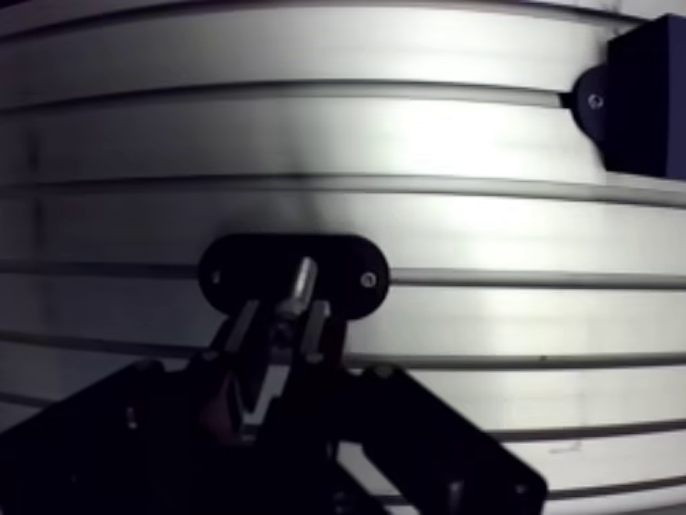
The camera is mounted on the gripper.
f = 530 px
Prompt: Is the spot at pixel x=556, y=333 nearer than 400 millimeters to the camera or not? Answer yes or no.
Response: yes

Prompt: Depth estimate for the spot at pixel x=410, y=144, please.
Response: 267 millimeters

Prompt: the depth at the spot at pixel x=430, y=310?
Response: 285 millimeters

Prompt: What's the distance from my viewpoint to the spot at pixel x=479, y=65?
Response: 255 millimeters

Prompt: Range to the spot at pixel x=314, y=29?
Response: 259 millimeters

